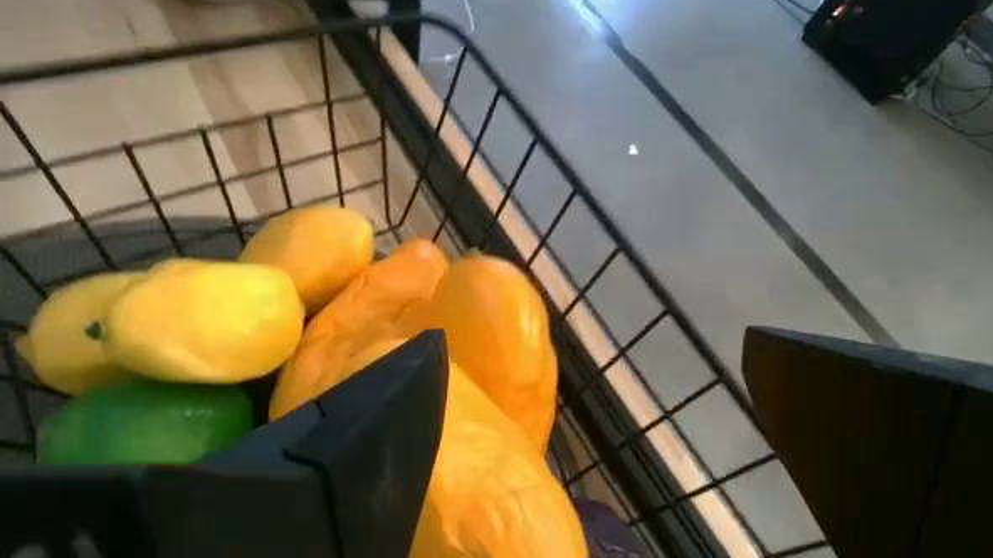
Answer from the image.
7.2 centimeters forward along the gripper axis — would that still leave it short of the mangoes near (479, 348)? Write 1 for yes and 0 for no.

1

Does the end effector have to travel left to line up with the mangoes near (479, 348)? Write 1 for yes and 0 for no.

1

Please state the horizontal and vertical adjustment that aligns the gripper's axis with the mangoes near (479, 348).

3.8 centimeters left; 5.3 centimeters down

